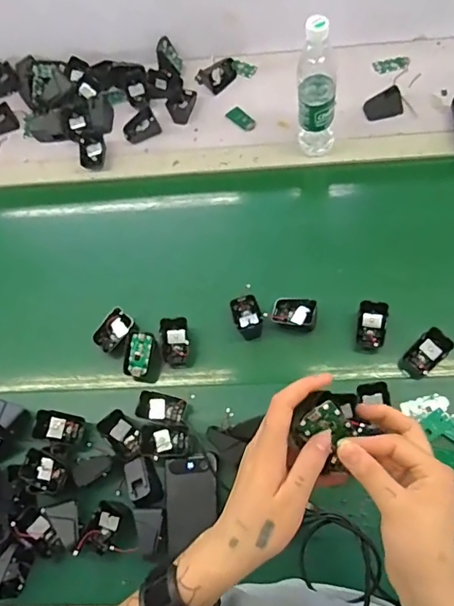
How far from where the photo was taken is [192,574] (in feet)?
1.12

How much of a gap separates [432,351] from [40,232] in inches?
28.14

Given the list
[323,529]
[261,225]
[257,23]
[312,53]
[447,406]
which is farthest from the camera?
[257,23]

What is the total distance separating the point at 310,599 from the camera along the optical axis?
1.433 feet

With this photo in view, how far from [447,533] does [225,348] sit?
19.21 inches

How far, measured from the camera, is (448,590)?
30.5cm

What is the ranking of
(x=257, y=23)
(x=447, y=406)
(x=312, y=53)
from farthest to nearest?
(x=257, y=23) > (x=312, y=53) > (x=447, y=406)

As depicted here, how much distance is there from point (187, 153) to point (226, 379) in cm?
45.2

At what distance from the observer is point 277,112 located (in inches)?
37.63

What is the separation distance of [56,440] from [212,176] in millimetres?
543

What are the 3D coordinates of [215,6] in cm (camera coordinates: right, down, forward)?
(-1.9, -57.8, 100.7)

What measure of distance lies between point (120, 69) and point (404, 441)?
3.110 ft

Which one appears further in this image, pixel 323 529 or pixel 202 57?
pixel 202 57

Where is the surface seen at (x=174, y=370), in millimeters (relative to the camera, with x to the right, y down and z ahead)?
(-82, 109, 774)

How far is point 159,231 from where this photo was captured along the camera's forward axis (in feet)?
3.12

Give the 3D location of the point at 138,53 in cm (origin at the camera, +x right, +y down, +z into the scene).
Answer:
(-17.3, -49.3, 102.7)

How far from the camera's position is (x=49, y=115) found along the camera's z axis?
100.9cm

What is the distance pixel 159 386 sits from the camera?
29.50 inches

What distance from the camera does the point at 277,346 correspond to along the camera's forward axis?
2.447 ft

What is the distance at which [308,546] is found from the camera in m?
0.58

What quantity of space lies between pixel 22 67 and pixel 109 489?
857 millimetres

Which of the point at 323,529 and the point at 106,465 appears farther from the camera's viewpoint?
the point at 106,465

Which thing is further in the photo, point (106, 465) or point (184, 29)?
point (184, 29)
